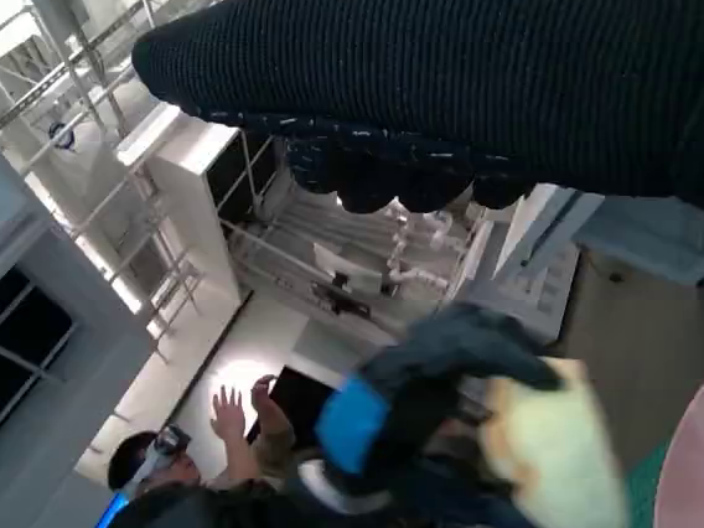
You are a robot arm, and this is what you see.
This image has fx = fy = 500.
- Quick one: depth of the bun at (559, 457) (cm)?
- Approximately 20.5cm.
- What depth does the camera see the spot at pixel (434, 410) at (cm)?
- Approximately 23.1cm.
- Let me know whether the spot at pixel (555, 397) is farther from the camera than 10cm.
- Yep.
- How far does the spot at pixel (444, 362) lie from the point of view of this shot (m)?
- Approximately 0.214m.
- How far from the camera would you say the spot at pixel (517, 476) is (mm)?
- Approximately 214mm.
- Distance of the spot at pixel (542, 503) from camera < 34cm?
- Yep.
